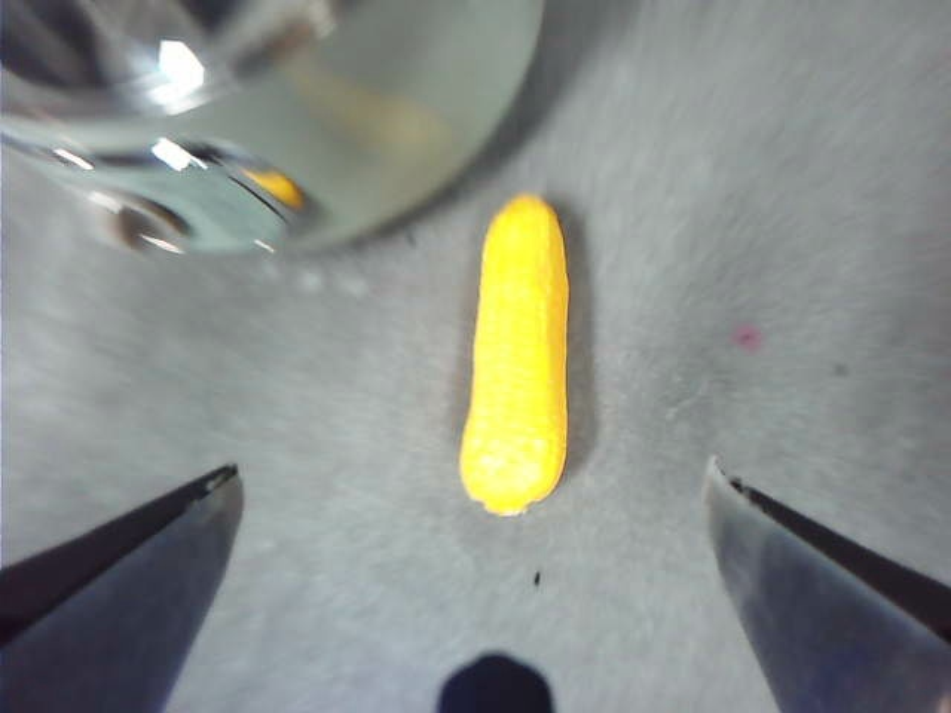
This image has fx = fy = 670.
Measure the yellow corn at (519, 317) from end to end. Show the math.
Actual span: about 13.5 cm
Edges: (510, 515), (526, 196)
Span in the image = sqrt((526 - 510)^2 + (515 - 196)^2) = 319 px
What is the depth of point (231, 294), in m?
0.342
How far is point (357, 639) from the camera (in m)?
0.289
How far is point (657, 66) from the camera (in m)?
0.319
